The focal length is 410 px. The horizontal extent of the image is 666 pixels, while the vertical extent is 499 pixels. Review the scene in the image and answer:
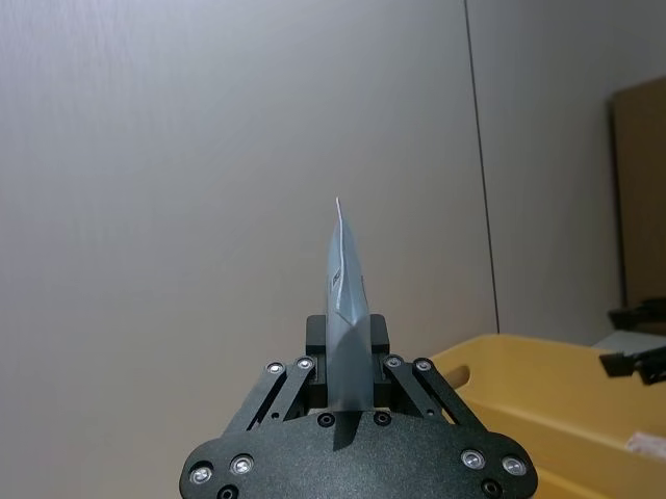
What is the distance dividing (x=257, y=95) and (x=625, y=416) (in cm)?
56.3

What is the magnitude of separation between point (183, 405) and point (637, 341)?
34.16 inches

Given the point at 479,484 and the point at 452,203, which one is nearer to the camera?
the point at 479,484

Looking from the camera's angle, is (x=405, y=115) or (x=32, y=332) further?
(x=405, y=115)

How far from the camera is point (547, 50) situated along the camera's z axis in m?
0.720

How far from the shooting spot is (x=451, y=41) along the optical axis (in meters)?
0.583

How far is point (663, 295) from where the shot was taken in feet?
2.652

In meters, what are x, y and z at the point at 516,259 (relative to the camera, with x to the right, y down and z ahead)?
(0.304, 0.013, 0.672)

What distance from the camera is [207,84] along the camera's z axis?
390 millimetres

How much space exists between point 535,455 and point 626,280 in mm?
675

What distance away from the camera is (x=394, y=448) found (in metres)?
0.117

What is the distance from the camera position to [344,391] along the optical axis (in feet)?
0.478

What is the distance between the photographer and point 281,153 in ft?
1.425

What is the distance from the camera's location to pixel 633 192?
82.8 cm

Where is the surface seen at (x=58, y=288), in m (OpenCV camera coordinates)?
(-0.217, 0.030, 0.322)

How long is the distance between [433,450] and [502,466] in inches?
0.73

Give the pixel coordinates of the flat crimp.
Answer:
(347, 311)

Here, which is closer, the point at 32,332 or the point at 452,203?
the point at 32,332
